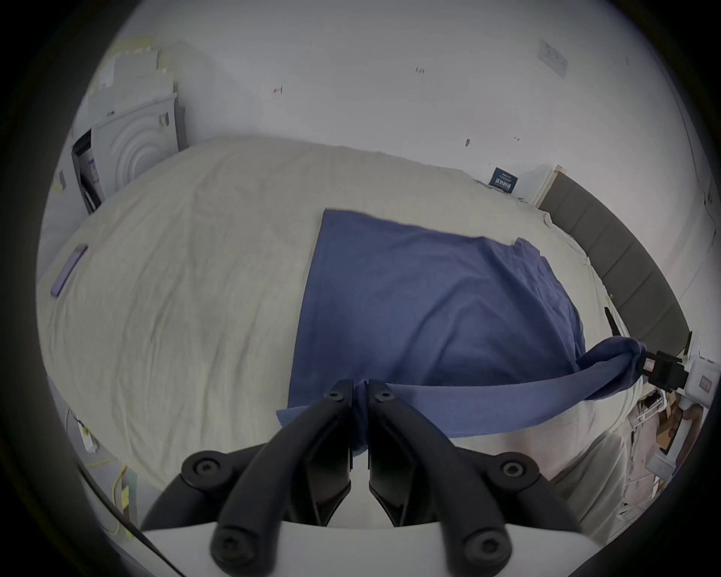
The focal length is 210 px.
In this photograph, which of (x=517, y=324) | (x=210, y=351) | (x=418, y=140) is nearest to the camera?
(x=210, y=351)

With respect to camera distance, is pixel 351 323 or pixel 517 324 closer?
pixel 351 323

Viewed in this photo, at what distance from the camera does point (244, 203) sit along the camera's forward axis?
0.38 m

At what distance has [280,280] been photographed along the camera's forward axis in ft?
0.92

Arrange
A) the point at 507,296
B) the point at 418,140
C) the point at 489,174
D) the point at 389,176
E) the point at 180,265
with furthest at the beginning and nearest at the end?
the point at 489,174 > the point at 418,140 > the point at 389,176 > the point at 507,296 > the point at 180,265

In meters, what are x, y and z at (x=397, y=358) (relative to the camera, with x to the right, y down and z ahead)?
(0.042, 0.082, 0.241)

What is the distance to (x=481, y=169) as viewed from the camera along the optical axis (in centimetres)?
93.6

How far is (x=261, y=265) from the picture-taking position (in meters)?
0.29

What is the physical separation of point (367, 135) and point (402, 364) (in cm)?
105.3

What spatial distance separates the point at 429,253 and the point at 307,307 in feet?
0.79

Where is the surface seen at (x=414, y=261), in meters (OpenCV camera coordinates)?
(0.089, -0.047, 0.352)

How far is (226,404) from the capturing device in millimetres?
169

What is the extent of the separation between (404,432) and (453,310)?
269 millimetres

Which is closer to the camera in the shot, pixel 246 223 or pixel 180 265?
pixel 180 265

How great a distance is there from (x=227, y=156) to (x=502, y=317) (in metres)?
0.94

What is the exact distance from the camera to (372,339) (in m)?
0.25

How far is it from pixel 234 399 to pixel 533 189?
5.302 ft

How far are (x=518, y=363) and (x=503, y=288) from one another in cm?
15.8

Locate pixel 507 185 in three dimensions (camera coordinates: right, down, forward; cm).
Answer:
(87.1, -61.5, 97.4)

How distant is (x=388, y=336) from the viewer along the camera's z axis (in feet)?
0.85

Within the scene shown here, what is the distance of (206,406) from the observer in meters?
0.16

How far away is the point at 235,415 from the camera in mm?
165

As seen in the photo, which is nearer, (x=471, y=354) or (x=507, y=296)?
(x=471, y=354)
